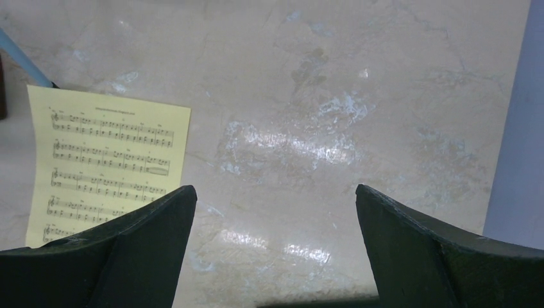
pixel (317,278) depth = 39.9 cm
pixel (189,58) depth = 39.3 cm
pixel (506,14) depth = 38.7 cm
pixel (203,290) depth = 40.1 cm
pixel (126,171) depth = 39.8 cm
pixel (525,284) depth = 5.1 cm
